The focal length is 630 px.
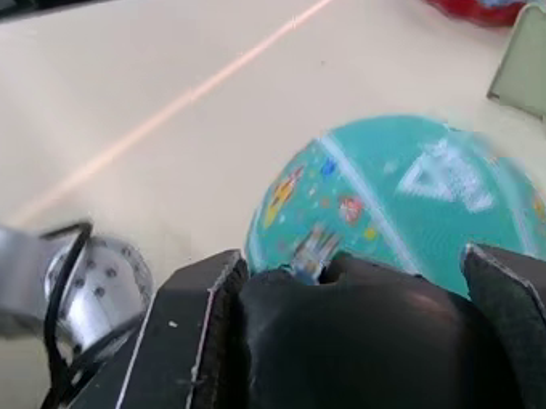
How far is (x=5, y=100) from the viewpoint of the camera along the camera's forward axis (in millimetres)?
632

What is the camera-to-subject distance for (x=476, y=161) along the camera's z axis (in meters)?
0.305

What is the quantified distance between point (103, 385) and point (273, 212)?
0.866 feet

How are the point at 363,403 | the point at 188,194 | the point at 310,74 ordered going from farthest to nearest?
the point at 310,74 → the point at 188,194 → the point at 363,403

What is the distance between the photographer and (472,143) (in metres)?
0.316

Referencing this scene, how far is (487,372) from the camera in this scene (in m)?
0.072

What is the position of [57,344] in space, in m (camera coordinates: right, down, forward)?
(-0.116, 0.075, 0.338)

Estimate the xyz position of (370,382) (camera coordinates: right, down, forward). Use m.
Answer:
(0.011, 0.020, 0.068)

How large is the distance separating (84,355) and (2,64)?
47.5cm

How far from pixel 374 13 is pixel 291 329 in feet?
2.447

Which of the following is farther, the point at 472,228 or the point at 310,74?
the point at 310,74

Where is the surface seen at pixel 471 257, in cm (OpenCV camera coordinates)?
(2.9, 0.8, 8.9)

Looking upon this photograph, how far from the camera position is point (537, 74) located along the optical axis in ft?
1.880

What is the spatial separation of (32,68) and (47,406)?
0.458 m

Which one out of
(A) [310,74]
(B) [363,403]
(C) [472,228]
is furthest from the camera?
(A) [310,74]

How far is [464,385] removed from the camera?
6.9cm

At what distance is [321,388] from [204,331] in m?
0.014

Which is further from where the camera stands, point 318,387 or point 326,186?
point 326,186

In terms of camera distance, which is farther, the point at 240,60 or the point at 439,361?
the point at 240,60

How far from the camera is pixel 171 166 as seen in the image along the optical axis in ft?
1.819

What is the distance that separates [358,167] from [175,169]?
275 mm

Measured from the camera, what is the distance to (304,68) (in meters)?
0.673

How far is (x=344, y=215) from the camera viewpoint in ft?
0.970
